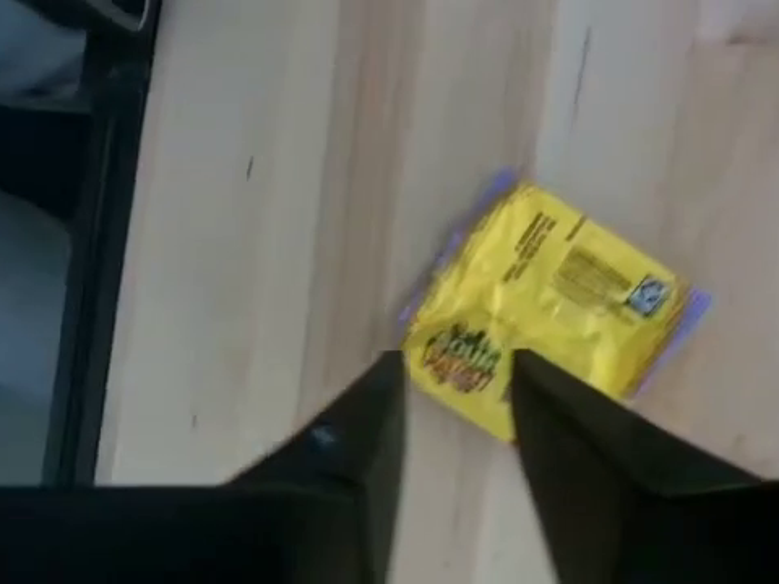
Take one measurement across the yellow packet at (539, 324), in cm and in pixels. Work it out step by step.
True size ≈ 7.4 cm
Endpoints: (476, 424), (602, 228)
Size in pixels = √((602 - 476)² + (424 - 228)²) = 233 px
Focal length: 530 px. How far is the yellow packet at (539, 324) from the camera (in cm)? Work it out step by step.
Depth = focal length × true size / size in pixels = 530 × 7.4 / 233 = 16.8 cm
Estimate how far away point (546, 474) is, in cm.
8.7
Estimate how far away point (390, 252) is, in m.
0.179
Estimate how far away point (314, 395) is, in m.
0.182
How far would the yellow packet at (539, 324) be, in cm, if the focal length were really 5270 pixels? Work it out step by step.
Depth = focal length × true size / size in pixels = 5270 × 7.4 / 233 = 167.4 cm
